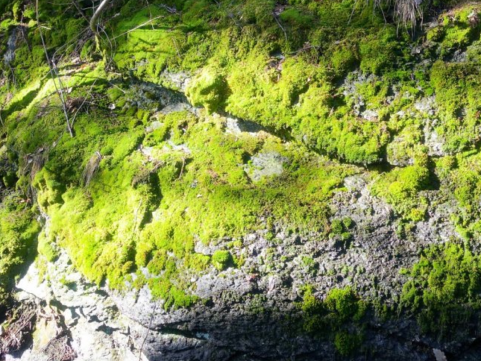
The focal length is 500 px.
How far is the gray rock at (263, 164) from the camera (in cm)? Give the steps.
Opposite edges: (244, 170), (286, 158)
True span ≈ 34.4 cm
Span in pixels = √((286 − 244)² + (170 − 158)²) = 44 px
Distance = focal length × true span / span in pixels = 500 × 34.4 / 44 = 390.9 cm
